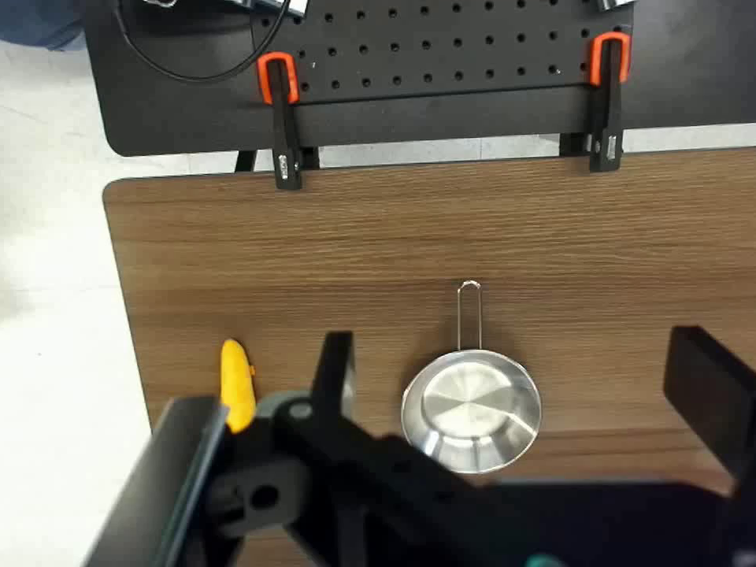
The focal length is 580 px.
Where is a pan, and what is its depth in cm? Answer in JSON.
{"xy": [470, 405], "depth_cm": 58.2}
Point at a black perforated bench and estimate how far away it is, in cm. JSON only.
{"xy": [445, 62], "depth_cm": 46.6}
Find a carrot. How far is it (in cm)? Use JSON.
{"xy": [235, 379], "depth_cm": 53.5}
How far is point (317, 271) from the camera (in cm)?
54.0
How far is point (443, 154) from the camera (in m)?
0.986
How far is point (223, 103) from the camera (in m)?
0.486
